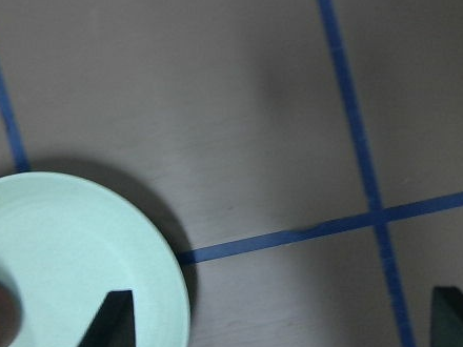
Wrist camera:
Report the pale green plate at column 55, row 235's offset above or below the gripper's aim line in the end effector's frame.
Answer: down 4.4cm
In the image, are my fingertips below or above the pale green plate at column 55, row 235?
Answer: below
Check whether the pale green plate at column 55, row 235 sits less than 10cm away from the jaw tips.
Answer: no
